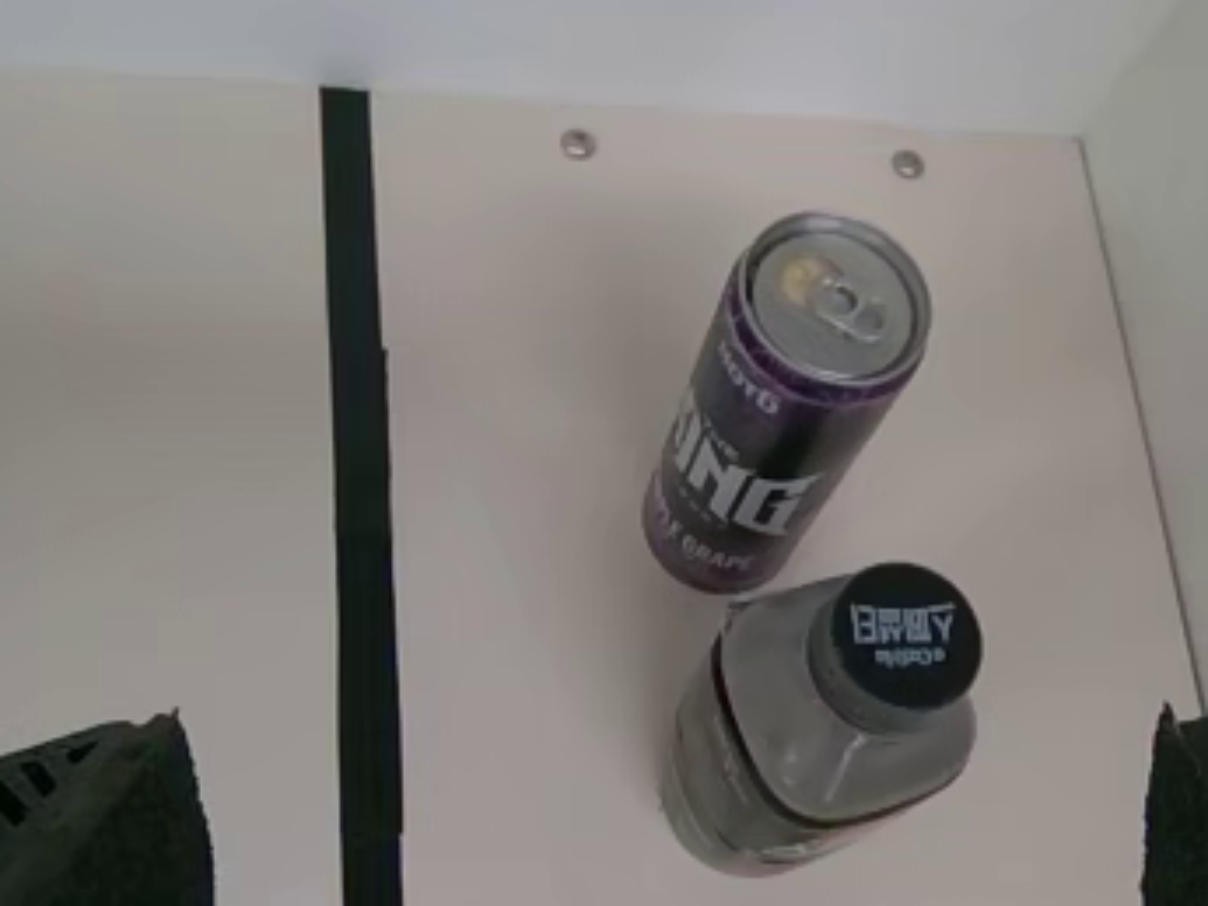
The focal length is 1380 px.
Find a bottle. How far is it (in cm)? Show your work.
Pixel: (824, 718)
Edges: (788, 593), (853, 836)
Span in pixels = sqrt((853 - 788)^2 + (836 - 593)^2) = 252 px
Actual span: about 6.7 cm
Depth = focal length * actual span / span in pixels = 1380 * 6.7 / 252 = 36.7 cm
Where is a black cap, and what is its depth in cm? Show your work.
Pixel: (901, 627)
Edges: (870, 568), (941, 708)
Span in pixels = sqrt((941 - 870)^2 + (708 - 568)^2) = 157 px
Actual span: about 3.8 cm
Depth = focal length * actual span / span in pixels = 1380 * 3.8 / 157 = 33.4 cm
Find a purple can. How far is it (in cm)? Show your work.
Pixel: (817, 334)
Edges: (698, 365), (860, 446)
Span in pixels = sqrt((860 - 698)^2 + (446 - 365)^2) = 181 px
Actual span: about 5.2 cm
Depth = focal length * actual span / span in pixels = 1380 * 5.2 / 181 = 39.6 cm
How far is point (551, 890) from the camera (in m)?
0.452
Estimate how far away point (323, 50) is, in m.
0.507
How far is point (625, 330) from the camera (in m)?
0.524
